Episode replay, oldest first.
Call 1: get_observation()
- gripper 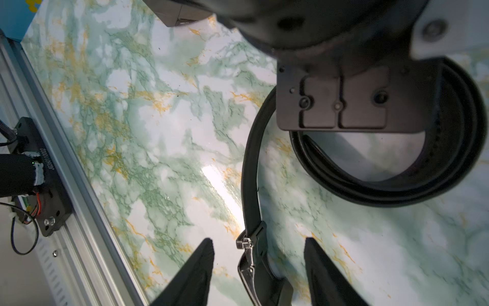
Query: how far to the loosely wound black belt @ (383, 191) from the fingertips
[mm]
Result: 101
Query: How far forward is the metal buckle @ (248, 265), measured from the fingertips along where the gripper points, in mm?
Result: 28
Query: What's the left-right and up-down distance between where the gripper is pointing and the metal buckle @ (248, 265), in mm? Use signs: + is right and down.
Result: [-5, 62]
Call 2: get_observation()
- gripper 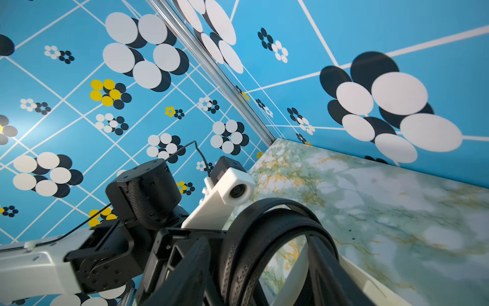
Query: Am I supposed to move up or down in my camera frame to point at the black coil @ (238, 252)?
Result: down
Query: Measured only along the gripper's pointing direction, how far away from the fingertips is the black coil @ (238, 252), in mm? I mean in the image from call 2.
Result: 18
